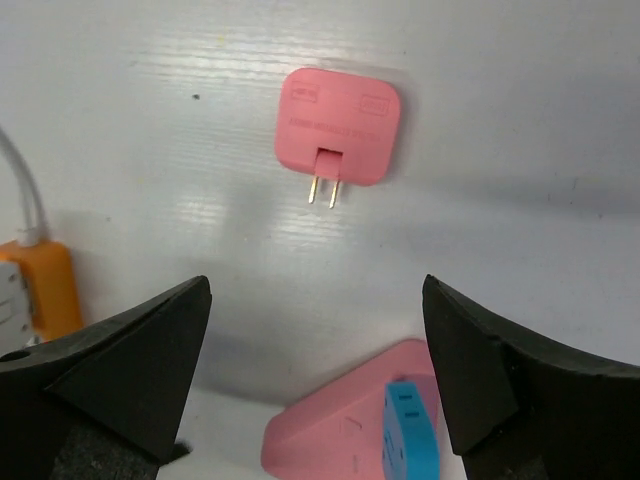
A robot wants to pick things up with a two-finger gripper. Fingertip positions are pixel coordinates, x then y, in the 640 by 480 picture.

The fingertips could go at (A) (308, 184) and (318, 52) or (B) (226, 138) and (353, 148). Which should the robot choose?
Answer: A

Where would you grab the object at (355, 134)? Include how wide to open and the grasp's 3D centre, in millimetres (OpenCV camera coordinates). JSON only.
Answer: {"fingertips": [[266, 111], [415, 143]], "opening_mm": 87, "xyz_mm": [6, -63, 222]}

